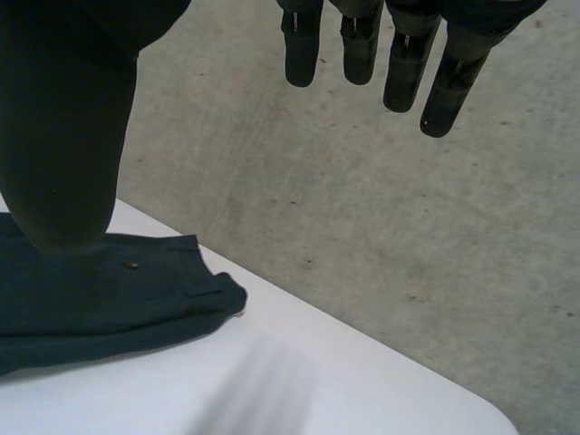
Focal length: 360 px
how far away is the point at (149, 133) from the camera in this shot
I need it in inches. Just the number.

29.4

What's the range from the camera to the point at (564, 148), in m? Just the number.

0.560

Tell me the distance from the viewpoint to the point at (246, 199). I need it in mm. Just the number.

713

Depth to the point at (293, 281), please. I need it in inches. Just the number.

28.1

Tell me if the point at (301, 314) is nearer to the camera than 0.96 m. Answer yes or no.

Yes.

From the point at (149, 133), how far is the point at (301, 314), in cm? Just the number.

48.1

